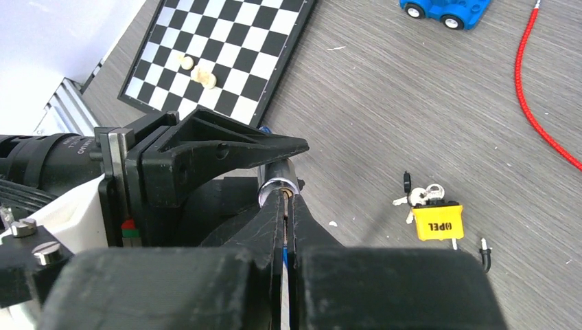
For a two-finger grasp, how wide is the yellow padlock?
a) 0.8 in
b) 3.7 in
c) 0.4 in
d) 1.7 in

d) 1.7 in

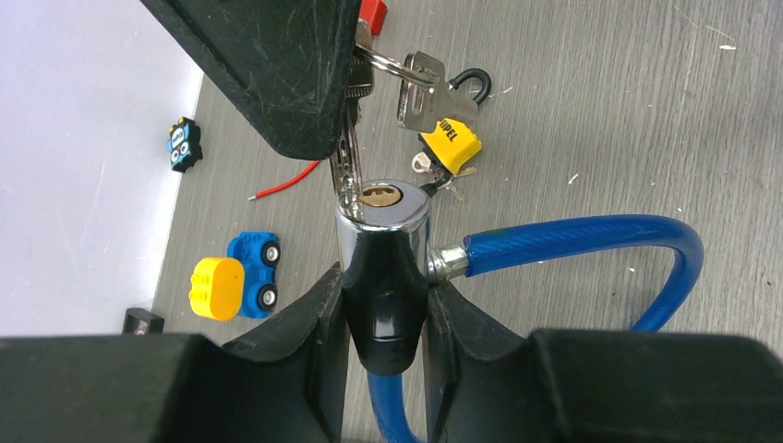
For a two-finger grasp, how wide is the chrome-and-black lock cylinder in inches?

0.9 in.

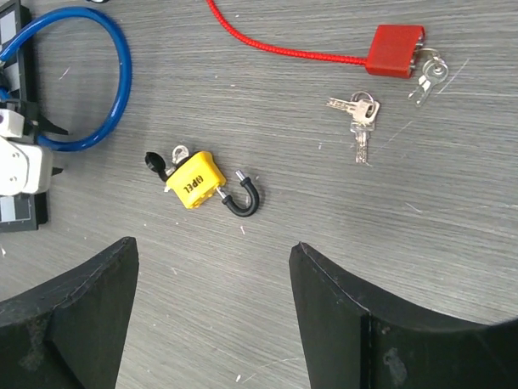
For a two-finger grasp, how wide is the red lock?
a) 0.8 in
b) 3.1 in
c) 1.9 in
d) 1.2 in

d) 1.2 in

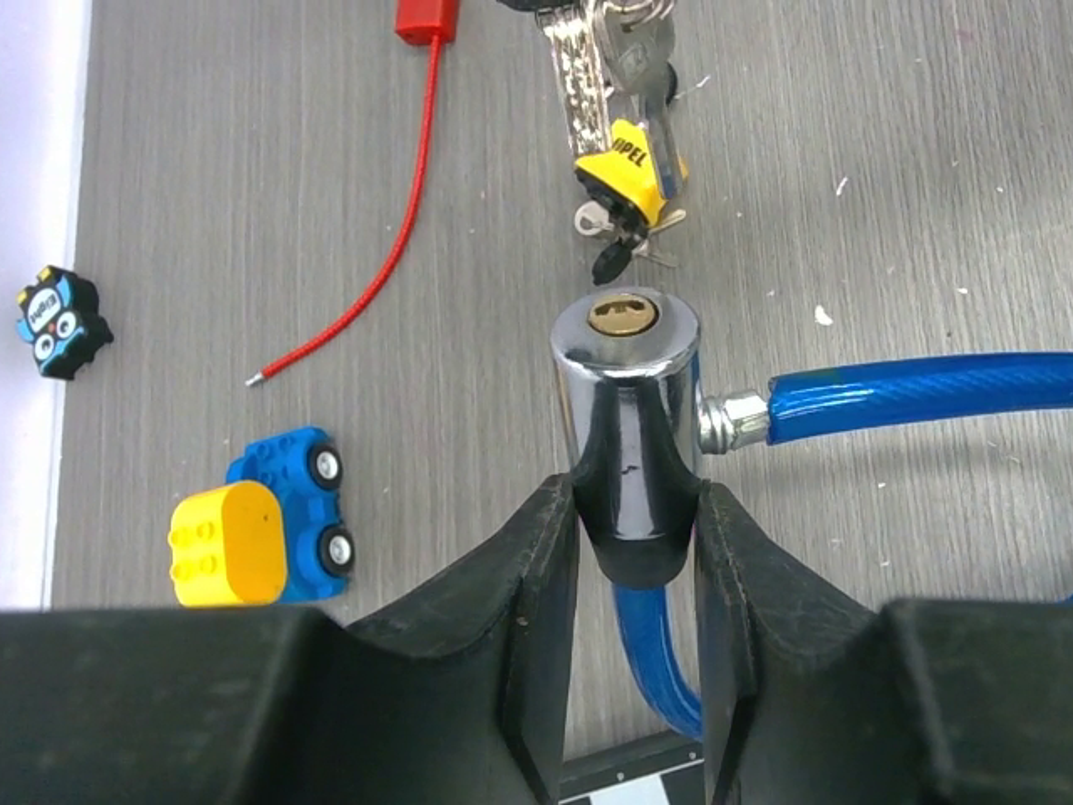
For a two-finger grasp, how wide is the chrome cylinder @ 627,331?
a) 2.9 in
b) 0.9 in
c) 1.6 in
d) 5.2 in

b) 0.9 in

